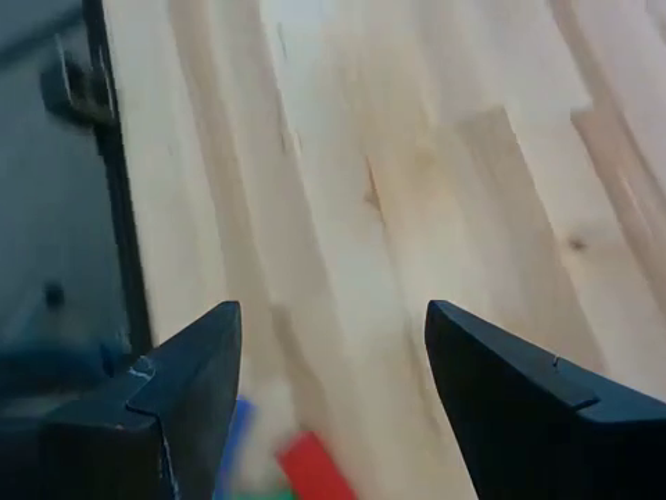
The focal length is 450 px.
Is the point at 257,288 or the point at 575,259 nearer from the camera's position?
the point at 575,259

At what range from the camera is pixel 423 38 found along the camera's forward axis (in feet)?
0.986

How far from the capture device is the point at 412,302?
0.280m

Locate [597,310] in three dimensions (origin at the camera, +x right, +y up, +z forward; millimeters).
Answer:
(141, -32, 251)

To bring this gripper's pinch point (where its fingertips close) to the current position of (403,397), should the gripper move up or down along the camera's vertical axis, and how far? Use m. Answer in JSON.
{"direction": "down", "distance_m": 0.070}

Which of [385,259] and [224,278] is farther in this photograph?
[224,278]

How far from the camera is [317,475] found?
27.0cm

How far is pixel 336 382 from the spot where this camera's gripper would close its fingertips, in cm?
18.8

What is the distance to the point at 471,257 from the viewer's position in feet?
0.898

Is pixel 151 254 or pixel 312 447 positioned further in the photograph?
pixel 151 254

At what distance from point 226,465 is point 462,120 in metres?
0.272

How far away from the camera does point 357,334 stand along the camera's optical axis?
0.941 ft

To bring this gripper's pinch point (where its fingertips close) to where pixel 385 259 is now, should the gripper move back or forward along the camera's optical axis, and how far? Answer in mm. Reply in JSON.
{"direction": "forward", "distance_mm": 178}

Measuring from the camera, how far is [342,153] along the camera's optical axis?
1.004 feet

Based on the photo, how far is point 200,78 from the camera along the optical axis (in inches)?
13.71

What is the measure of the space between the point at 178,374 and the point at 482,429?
0.182 ft

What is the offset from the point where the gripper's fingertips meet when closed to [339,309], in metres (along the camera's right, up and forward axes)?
(0.001, -0.020, 0.183)

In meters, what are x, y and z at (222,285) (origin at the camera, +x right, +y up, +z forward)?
(-0.079, -0.025, 0.318)

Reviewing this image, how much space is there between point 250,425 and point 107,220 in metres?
0.200

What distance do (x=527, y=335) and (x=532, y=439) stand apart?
0.205 meters

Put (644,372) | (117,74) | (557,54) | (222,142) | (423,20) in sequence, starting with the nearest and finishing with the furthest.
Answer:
(644,372) → (557,54) → (423,20) → (222,142) → (117,74)

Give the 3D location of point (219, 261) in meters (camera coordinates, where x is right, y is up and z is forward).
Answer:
(-0.082, -0.008, 0.322)

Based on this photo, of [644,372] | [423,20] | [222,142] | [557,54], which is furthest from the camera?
[222,142]

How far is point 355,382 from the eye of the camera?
28.3 centimetres

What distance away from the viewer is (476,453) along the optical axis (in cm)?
8.7

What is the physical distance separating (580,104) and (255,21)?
0.233 meters

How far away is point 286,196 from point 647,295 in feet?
0.712
